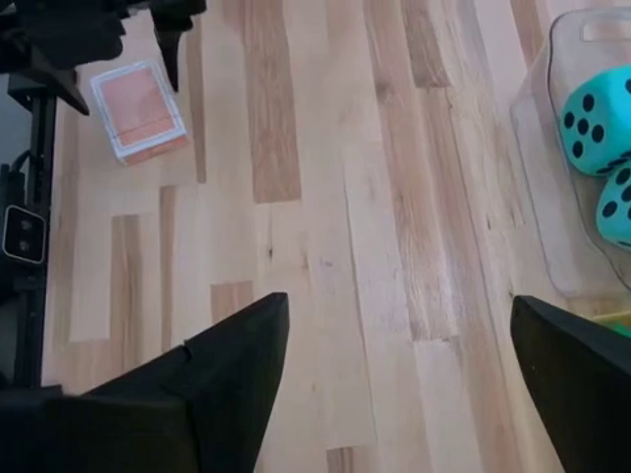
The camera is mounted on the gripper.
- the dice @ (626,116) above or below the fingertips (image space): Above
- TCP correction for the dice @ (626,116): Right 222 millimeters; up 27 millimeters
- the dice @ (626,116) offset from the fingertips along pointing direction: 293 millimeters
